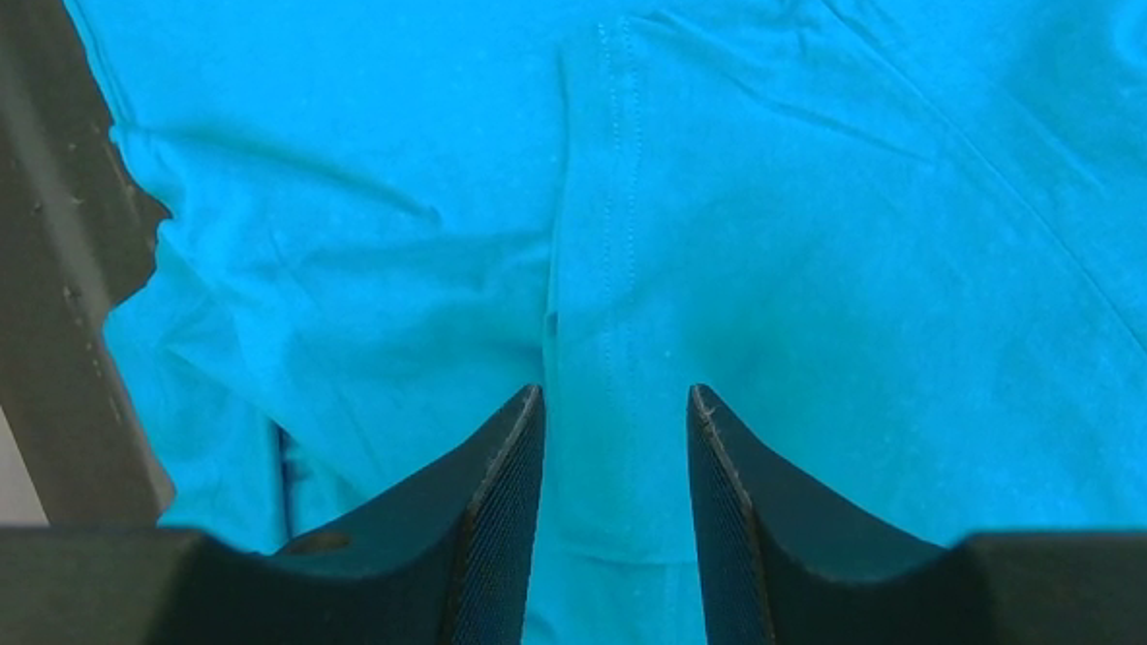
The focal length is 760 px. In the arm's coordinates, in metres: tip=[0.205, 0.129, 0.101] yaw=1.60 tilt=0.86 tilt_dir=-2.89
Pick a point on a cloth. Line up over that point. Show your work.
Cloth: at (884, 175)
Going straight down, the gripper lands at: (683, 360)
Error right in the picture ≈ 0.055 m
Error up in the picture ≈ 0.052 m
Picture right, in the arm's axes = (cos(yaw), sin(yaw)) = (cos(1.60), sin(1.60)) = (-0.029, 1.000)
Picture up, in the arm's axes = (-sin(yaw), cos(yaw)) = (-1.000, -0.029)
Move = error right · picture right + error up · picture up = 0.055 · (-0.029, 1.000) + 0.052 · (-1.000, -0.029) = (-0.054, 0.053) m
Target = tip + move = (0.205, 0.129) + (-0.054, 0.053) = (0.151, 0.182) m
Length of the move = √((-0.054)² + 0.053²) = 0.076 m
Lined up before moving (within 0.02 m)? 0.076 ≥ 0.02, so no
